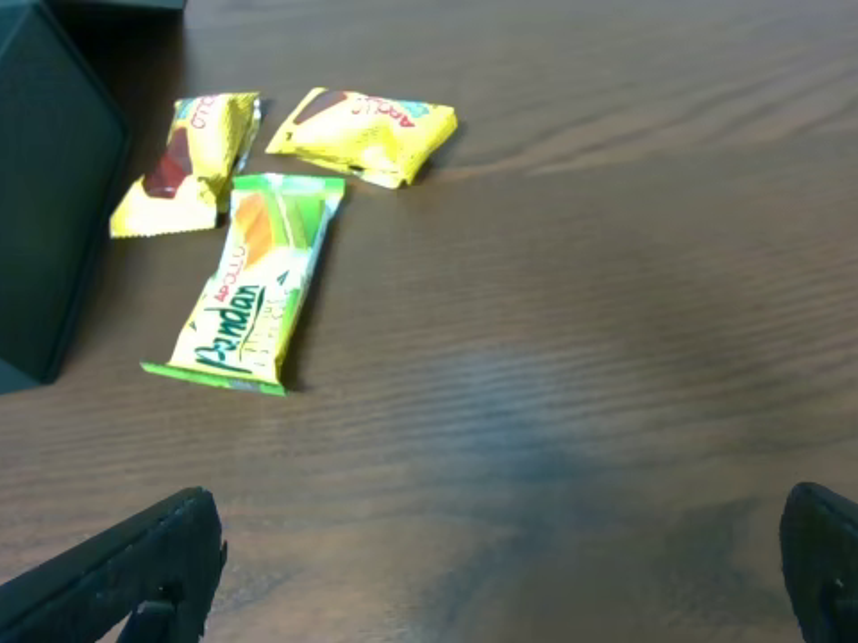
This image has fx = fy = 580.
Q1. Right or left: which way to slide the gripper toward the green packet at <229, 354>?
A1. left

Q2. Right or left: which way to slide the gripper toward the yellow packet at <363, 134>?
A2. left

Q3. Suppose you drive the end effector forward by 8 cm. Would you still come up short of the green packet at <229, 354>?
A3. yep

Q4. I'd like to know the vertical offset, gripper frame, from my fingers' line to the yellow packet at <363, 134>. Round it.
A4. up: 3 cm

